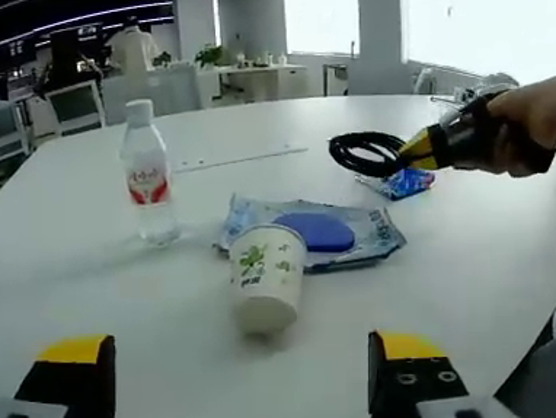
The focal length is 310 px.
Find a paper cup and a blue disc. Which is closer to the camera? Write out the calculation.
Paper cup: pixel (269, 252), depth ≈ 25.5 cm
Blue disc: pixel (325, 233), depth ≈ 35.7 cm
Depths: 25.5 < 35.7
Closer: paper cup
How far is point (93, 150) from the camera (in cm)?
79.2
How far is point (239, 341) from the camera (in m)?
0.243
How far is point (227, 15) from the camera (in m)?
6.209
